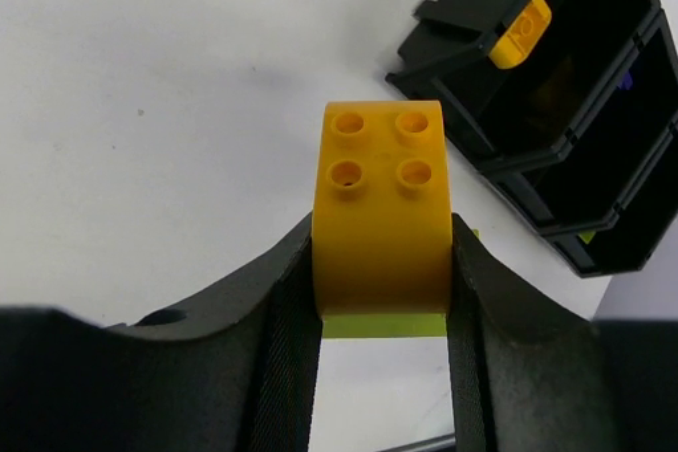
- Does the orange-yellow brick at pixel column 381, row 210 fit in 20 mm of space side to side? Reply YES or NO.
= NO
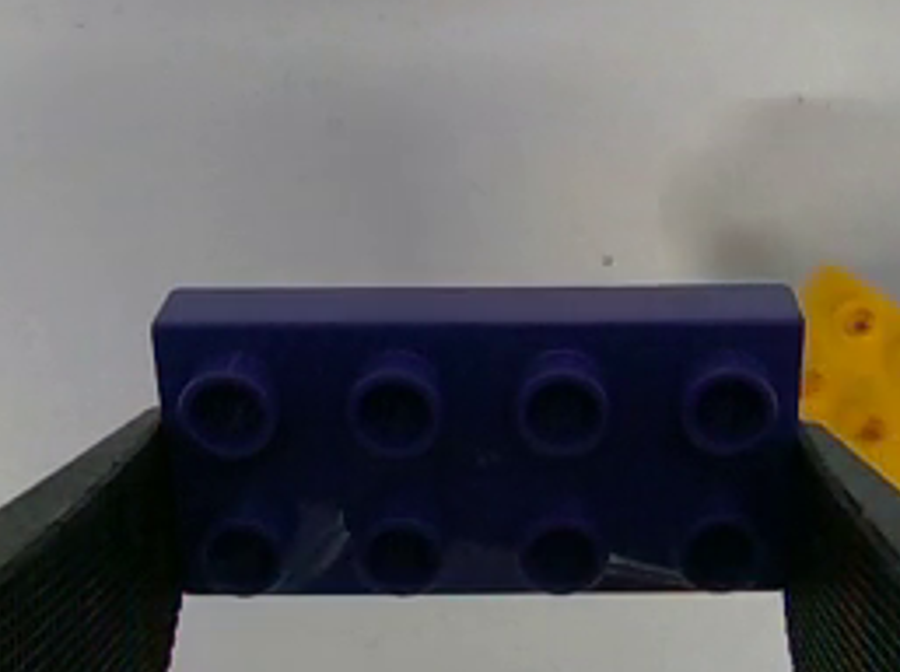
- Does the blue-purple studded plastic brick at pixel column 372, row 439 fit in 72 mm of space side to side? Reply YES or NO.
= YES
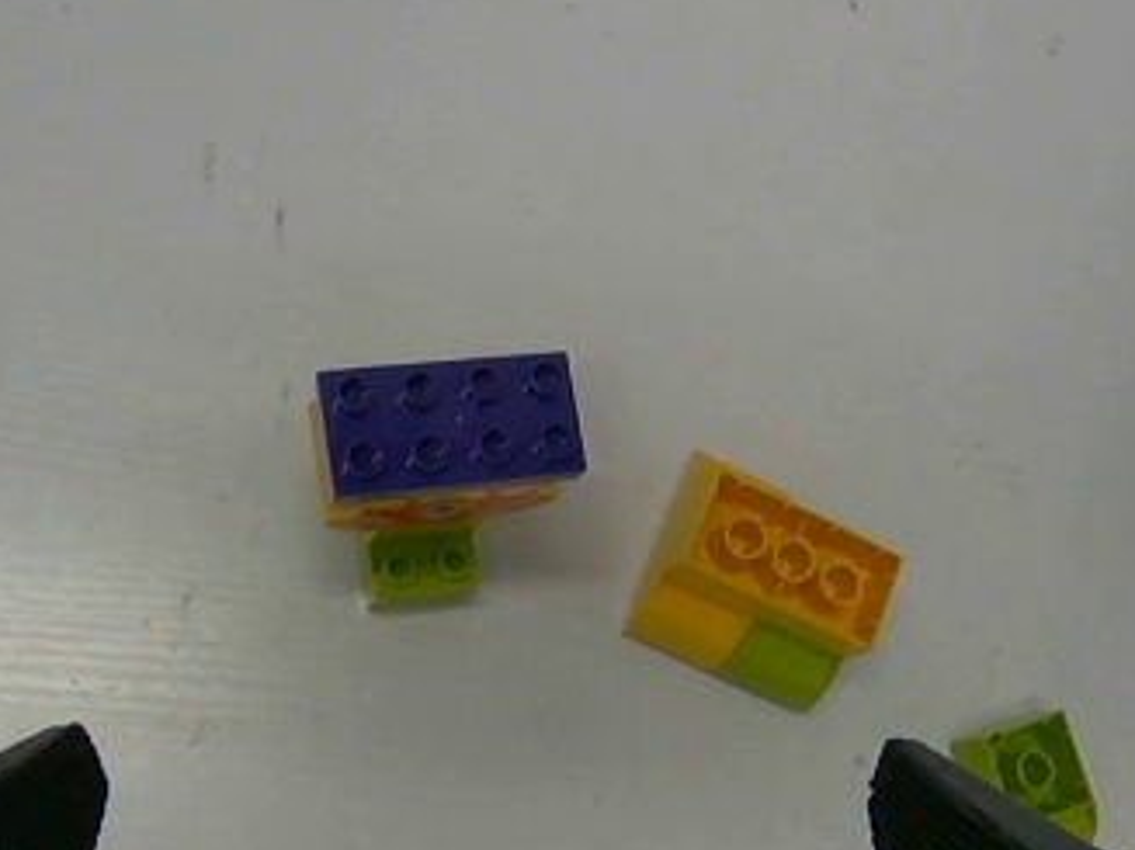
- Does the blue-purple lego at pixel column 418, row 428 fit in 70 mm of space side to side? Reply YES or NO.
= YES
